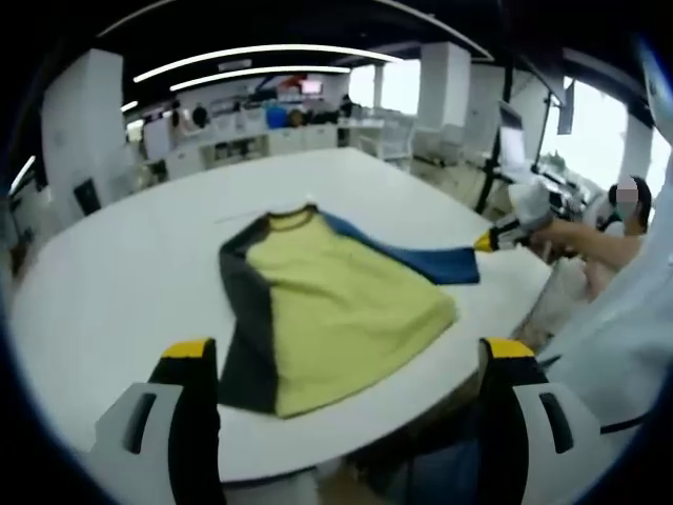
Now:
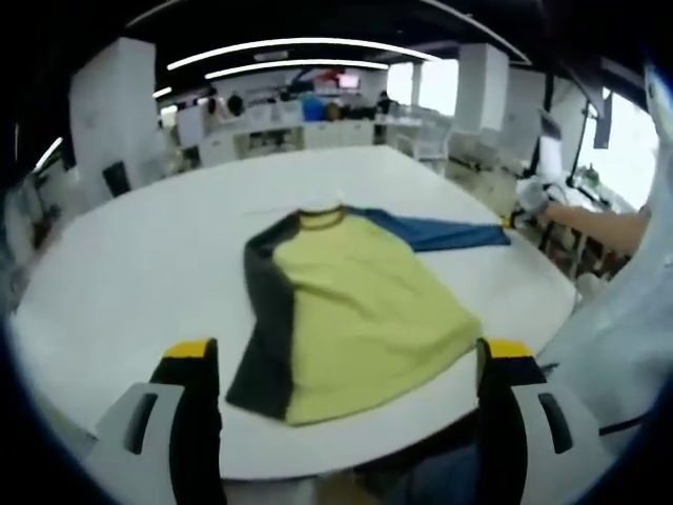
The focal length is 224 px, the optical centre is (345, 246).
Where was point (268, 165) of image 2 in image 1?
[235, 173]
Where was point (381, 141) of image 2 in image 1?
[344, 144]
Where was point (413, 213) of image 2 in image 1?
[379, 208]
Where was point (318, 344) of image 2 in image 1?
[298, 336]
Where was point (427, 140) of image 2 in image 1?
[390, 140]
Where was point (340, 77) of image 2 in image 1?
[302, 83]
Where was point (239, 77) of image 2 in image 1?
[203, 88]
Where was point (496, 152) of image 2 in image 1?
[460, 147]
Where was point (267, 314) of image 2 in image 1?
[246, 312]
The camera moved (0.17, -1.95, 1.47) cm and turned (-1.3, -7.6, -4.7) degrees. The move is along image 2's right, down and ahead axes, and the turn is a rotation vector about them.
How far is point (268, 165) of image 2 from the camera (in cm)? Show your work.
Same point in image 1: (235, 173)
Lens distortion: too large to triangulate
Estimated depth ≈ 88.8 cm
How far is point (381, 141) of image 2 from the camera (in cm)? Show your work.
Same point in image 1: (344, 144)
Lens distortion: too large to triangulate
Estimated depth ≈ 372.0 cm
